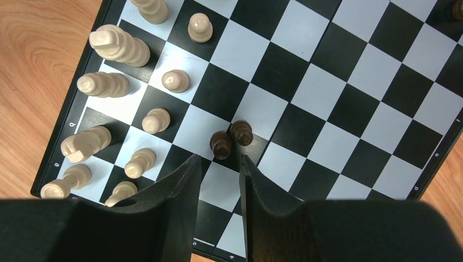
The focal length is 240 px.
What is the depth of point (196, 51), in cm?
15.9
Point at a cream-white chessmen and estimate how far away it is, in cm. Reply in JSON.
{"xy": [118, 47], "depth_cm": 11.1}
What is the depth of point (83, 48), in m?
0.168
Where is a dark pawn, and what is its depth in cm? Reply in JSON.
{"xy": [220, 141], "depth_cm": 15.3}
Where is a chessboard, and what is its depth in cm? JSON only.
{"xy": [334, 71], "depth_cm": 16.9}
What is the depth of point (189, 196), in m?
0.105
